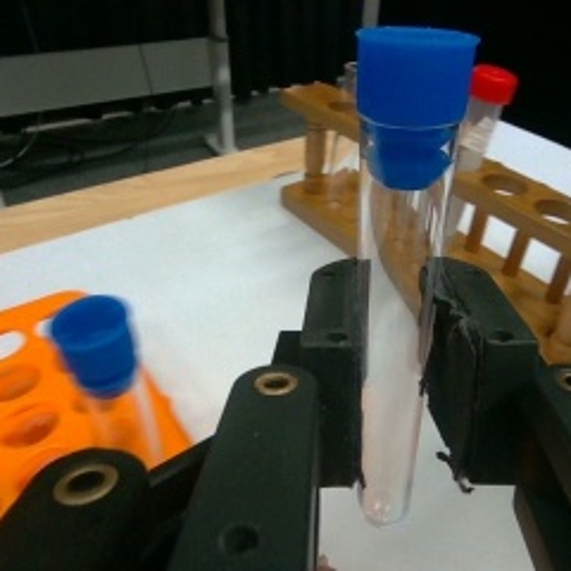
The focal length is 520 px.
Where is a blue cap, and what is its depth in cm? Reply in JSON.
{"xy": [89, 327], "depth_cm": 10.9}
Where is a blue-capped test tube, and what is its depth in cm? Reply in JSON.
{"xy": [415, 60], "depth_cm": 5.6}
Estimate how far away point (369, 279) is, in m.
0.073
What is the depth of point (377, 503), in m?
0.097
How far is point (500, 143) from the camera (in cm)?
51.0
